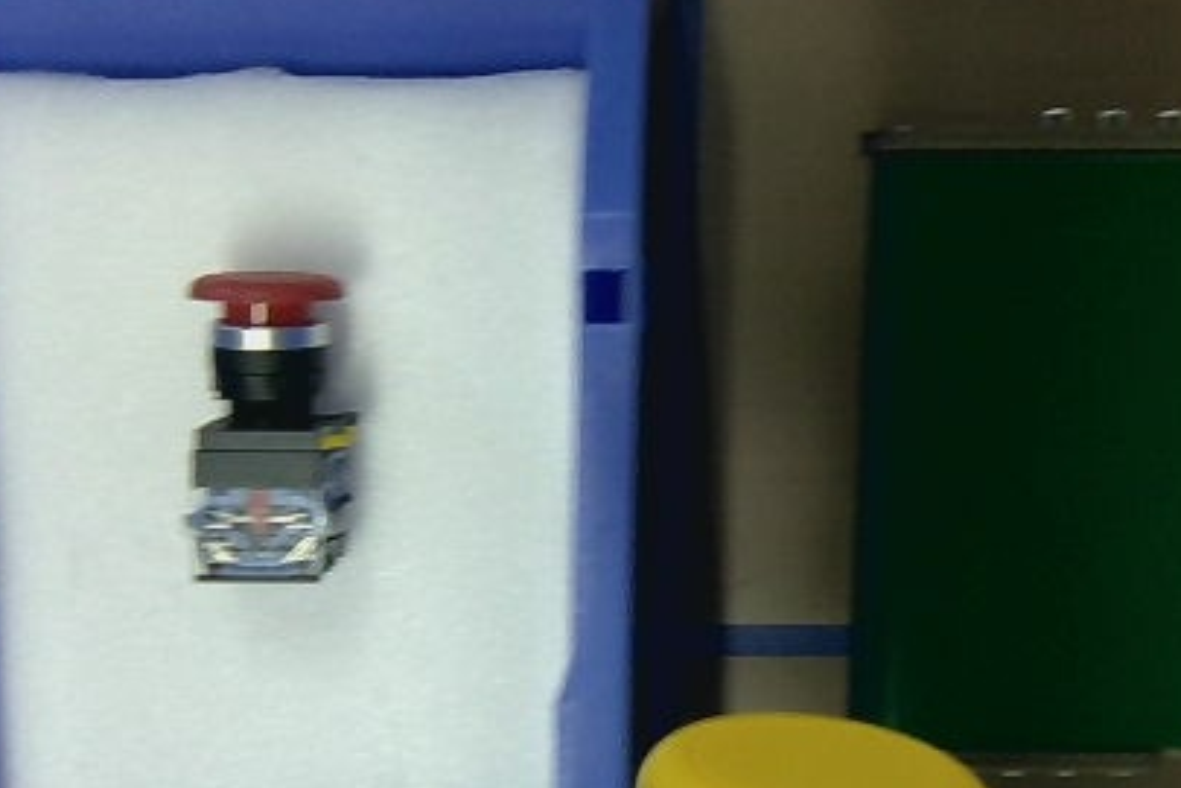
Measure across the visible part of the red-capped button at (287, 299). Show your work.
Physical size ≈ 3.3 cm
Edges: (199, 299), (336, 299)
Size in the image = 336 − 199 = 137 px
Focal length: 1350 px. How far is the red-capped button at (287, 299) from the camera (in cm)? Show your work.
Depth = focal length × physical size / size in the image = 1350 × 3.3 / 137 = 32.5 cm
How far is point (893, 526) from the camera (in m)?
0.341
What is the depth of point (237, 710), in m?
0.383
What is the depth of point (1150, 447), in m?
0.339
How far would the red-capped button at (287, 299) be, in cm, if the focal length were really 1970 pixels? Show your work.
Depth = focal length × physical size / size in the image = 1970 × 3.3 / 137 = 47.5 cm
